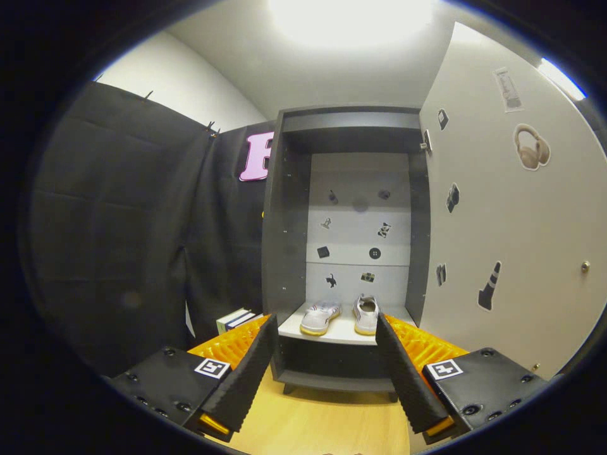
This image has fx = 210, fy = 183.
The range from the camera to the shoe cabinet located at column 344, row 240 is 669 mm.
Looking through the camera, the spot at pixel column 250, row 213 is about 804 mm away.
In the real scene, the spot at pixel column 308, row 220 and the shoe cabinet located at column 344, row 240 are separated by 146 mm, point to point.
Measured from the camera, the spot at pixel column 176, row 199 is 853 mm away.
